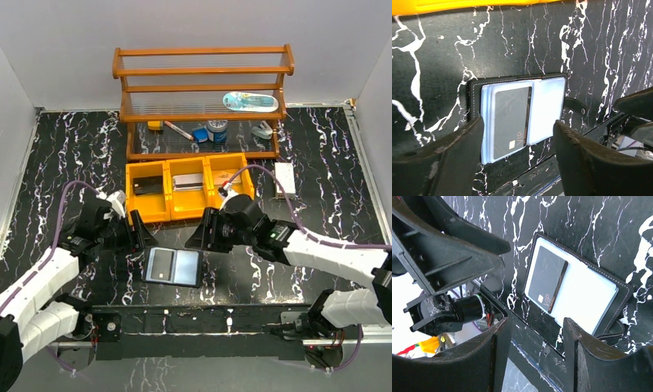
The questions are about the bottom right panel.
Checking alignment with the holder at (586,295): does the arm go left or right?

right

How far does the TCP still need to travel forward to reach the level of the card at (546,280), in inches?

Still 4.1in.

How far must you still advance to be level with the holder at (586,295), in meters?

Around 0.061m forward.

